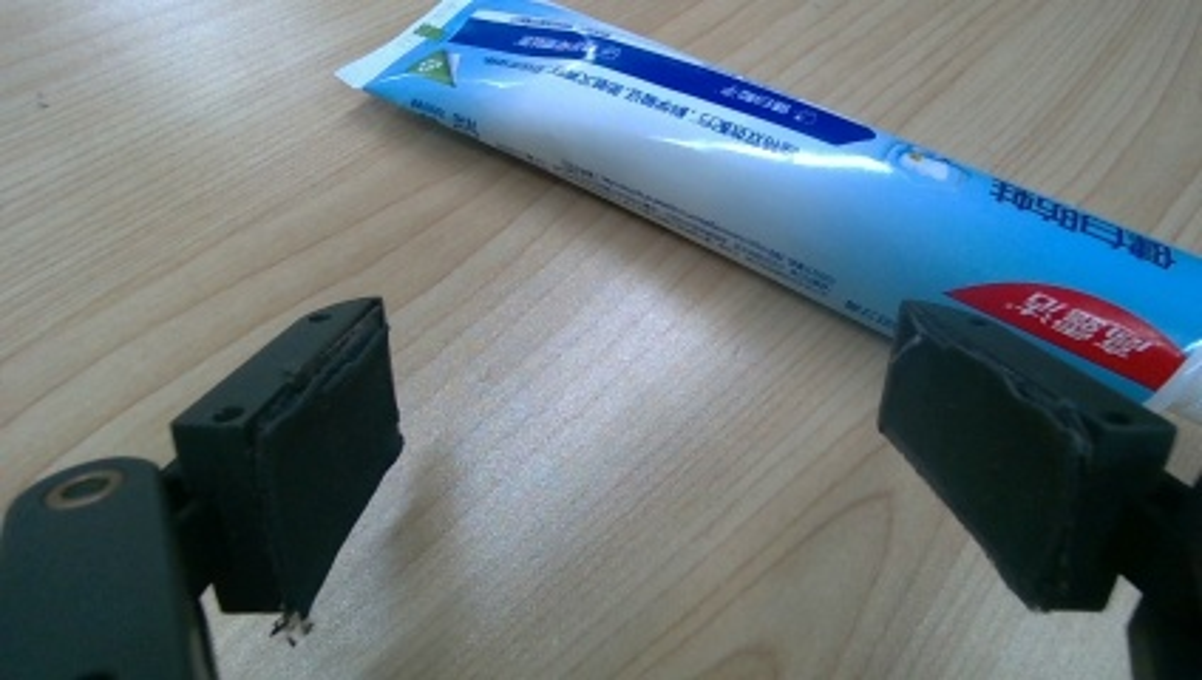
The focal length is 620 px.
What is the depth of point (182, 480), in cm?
6.6
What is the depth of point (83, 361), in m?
0.126
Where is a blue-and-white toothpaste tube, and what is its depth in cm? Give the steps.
Position in the image: (840, 208)
Opposite edges: (761, 270), (824, 111)
Apparent span = √((824 − 761)² + (270 − 111)²) = 171 px
Actual span ≈ 3.4 cm
Depth = focal length × actual span ÷ apparent span = 620 × 3.4 ÷ 171 = 12.3 cm
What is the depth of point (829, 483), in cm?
12.6
